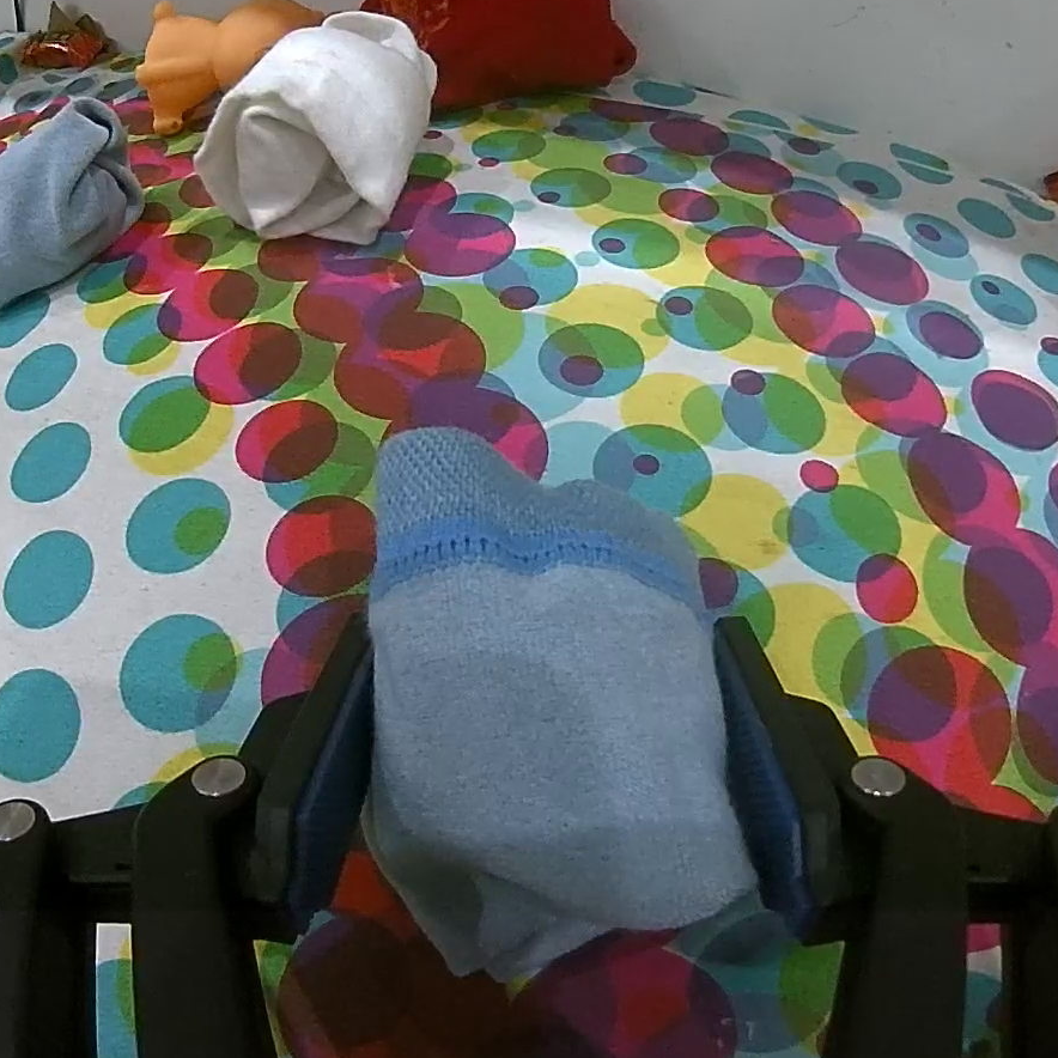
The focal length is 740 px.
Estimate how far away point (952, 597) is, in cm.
13.3
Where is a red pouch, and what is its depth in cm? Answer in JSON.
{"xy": [502, 14], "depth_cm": 22.1}
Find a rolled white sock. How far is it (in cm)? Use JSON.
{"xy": [317, 141], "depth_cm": 17.3}
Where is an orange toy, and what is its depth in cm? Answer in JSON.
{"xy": [217, 50], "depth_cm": 22.9}
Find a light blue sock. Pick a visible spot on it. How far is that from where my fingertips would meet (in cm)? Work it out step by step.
Where the fingertips would meet: pixel (555, 653), depth ≈ 12.9 cm
Light blue sock: pixel (537, 692), depth ≈ 8.2 cm
Forward = object depth − fingertip depth = 8.2 − 12.9 = -4.7 cm
Right of the fingertips ≈ -0.2 cm
Down from the fingertips ≈ -0.9 cm
Total distance = √(forward² + right² + down²) = √((-4.7)² + (-0.2)² + (-0.9)²) = 4.8 cm
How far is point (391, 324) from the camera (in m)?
0.18
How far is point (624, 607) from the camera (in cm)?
9.0
